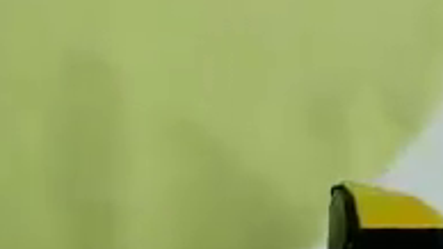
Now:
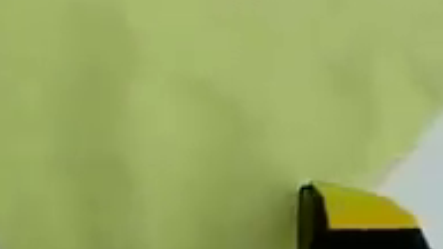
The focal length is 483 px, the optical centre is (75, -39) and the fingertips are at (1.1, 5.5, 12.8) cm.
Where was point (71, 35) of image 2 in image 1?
[62, 79]
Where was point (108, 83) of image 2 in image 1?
[97, 123]
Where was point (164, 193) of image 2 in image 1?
[154, 223]
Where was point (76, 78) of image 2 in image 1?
[67, 119]
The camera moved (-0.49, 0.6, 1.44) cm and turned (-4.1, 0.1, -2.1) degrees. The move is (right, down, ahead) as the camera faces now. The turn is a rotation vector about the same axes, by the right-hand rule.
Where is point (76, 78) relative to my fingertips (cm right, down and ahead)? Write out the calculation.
In image 1: (67, 119)
Lens distortion: small
With the camera's turn undone = (67, 119) rotated by (4.1, -0.1, 2.1) degrees = (61, 81)
Shift in x = 61 − 76 = -15 px
Pixels from centre = 61 − 75 = -14 px
Depth = (focal length × move right − pixels from centre × move ahead) / shift = (483 × (-0.49) − (-14) × 1.44) / (-15) = (-236.67 − (-20.16)) / (-15) = -216.51 / (-15) = 14.4 cm
Right of the camera = (x − centre x) × depth / focal length = (76 − 75) × 14.4 / 483 = 0.0 cm
Down from the camera = (y − centre y) × depth / focal length = (78 − (-39)) × 14.4 / 483 = 3.5 cm
From the fingertips = (right, down, depth) − fingertips = (0.0, 3.5, 14.4) − (1.1, 5.5, 12.8) = (-1.1, -2.0, 1.6) cm
Between the fingers? no
